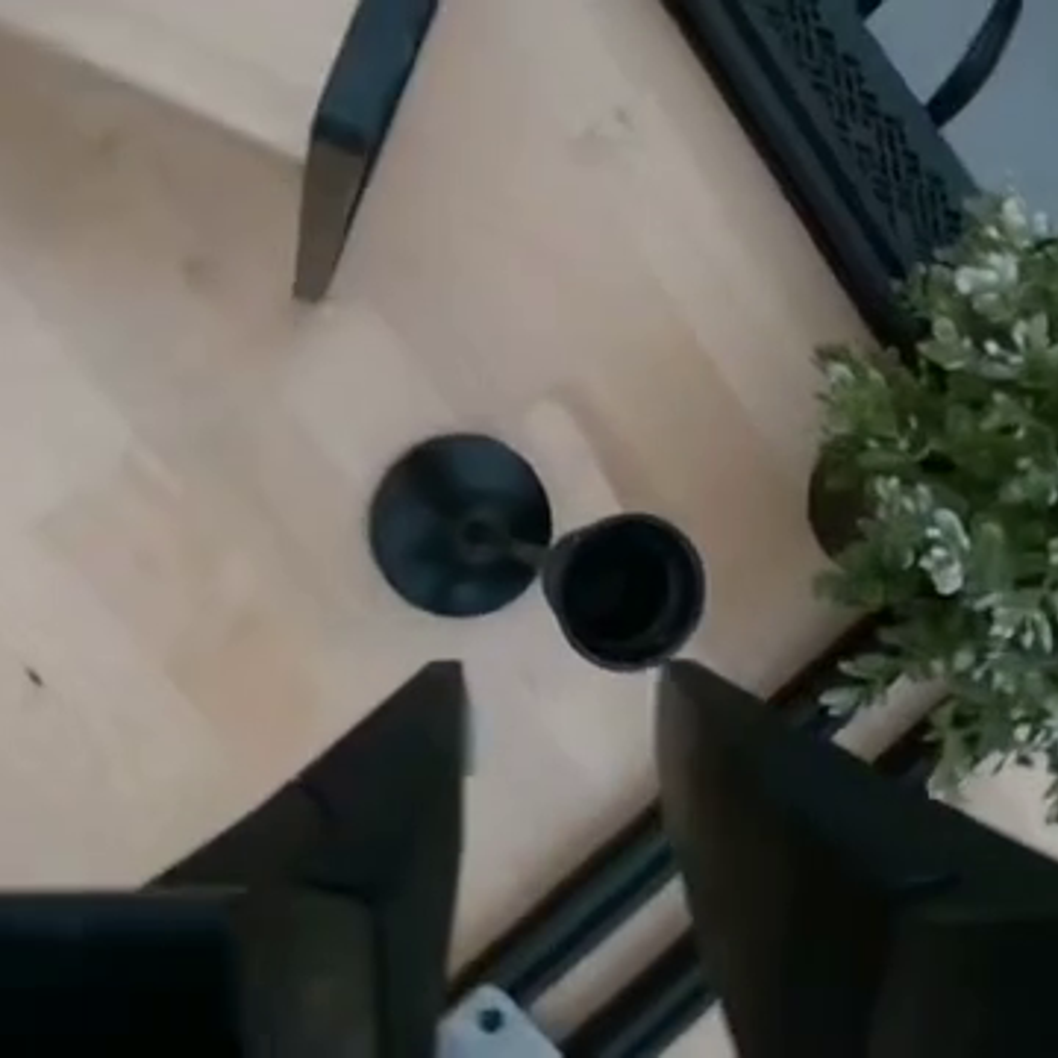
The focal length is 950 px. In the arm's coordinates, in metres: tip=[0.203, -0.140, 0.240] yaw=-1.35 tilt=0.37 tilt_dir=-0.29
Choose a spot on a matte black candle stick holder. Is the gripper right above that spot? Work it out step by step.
Matte black candle stick holder: at (462, 530)
Spot straight below the gripper: (371, 560)
Error right in the image: about 0.033 m
Error up in the image: about 0.011 m
Image right, in the arm's axes = (cos(yaw), sin(yaw)) = (cos(-1.35), sin(-1.35)) = (0.219, -0.976)
Image up, in the arm's axes = (-sin(yaw), cos(yaw)) = (0.976, 0.219)
Move = error right * image right + error up * image up = 0.033 * (0.219, -0.976) + 0.011 * (0.976, 0.219) = (0.018, -0.030) m
Goal = tip + move = (0.203, -0.140) + (0.018, -0.030) = (0.221, -0.170) m
Length of the move = sqrt(0.018^2 + (-0.030)^2) = 0.035 m
Lined up (within 0.02 m)? 0.035 >= 0.02, so no
